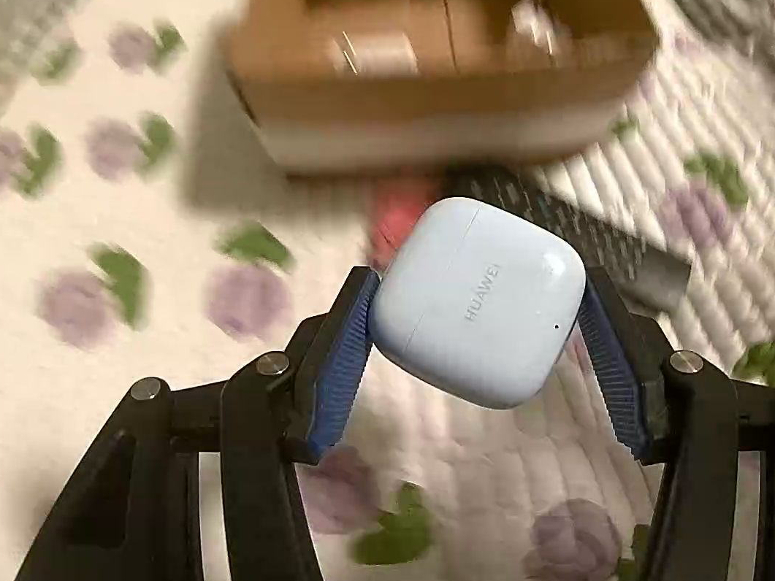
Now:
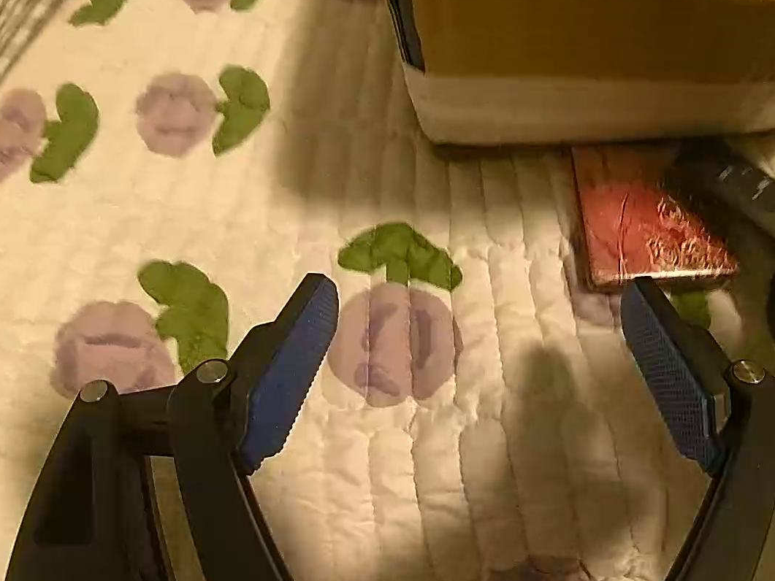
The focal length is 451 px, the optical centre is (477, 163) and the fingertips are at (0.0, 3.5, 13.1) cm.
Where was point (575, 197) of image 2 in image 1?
[374, 210]
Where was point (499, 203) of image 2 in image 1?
[325, 213]
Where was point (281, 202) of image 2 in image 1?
[181, 208]
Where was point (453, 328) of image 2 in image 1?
[285, 295]
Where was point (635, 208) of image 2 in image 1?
[413, 217]
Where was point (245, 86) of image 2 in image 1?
[155, 126]
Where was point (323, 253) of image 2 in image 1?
[207, 243]
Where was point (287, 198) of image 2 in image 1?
[185, 206]
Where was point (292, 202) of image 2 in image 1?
[188, 208]
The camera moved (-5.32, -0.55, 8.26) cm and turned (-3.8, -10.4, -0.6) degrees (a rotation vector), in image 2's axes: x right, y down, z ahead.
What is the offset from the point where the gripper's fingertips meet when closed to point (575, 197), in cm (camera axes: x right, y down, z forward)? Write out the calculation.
In image 1: (374, 210)
Lens distortion: small
Corrected for the turn = (374, 210) rotated by (3.8, 10.4, 0.6) degrees = (458, 178)
Disparity in x = 458 - 575 = -117 px
Pixels from centre = 458 - 477 = -19 px
Depth = (focal length * move right - pixels from centre * move ahead) / disparity = (451 * (-5.32) - (-19) * 8.26) / (-117) = (-2399.32 - (-156.94)) / (-117) = -2242.38 / (-117) = 19.2 cm
Right of the camera = (x - centre x) * depth / focal length = (575 - 477) * 19.2 / 451 = 4.2 cm
Down from the camera = (y - centre y) * depth / focal length = (197 - 163) * 19.2 / 451 = 1.4 cm
Offset = (right, down, depth) - fingertips = (4.2, 1.4, 19.2) - (0.0, 3.5, 13.1) = (4.2, -2.1, 6.1) cm
Would closing now pinch that exact spot? no
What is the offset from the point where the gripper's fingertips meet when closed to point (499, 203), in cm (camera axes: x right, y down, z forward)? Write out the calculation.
In image 1: (325, 213)
Lens distortion: too large to triangulate
Depth by eye ~ 19.0 cm
Right of the camera = (x - centre x) * depth / focal length = (499 - 477) * 19.0 / 451 = 0.9 cm
Down from the camera = (y - centre y) * depth / focal length = (203 - 163) * 19.0 / 451 = 1.7 cm
Offset = (right, down, depth) - fingertips = (0.9, 1.7, 19.0) - (0.0, 3.5, 13.1) = (0.9, -1.8, 5.9) cm
Would closing now pinch that exact spot? no
